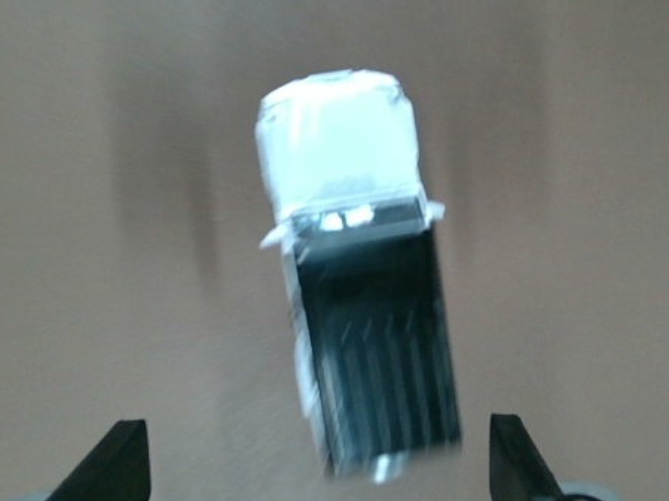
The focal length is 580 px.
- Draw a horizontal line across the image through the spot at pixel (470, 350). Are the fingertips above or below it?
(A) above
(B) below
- (B) below
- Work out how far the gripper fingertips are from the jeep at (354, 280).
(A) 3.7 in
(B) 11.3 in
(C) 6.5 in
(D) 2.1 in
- (D) 2.1 in
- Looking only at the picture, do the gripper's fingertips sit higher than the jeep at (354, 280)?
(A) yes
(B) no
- (B) no
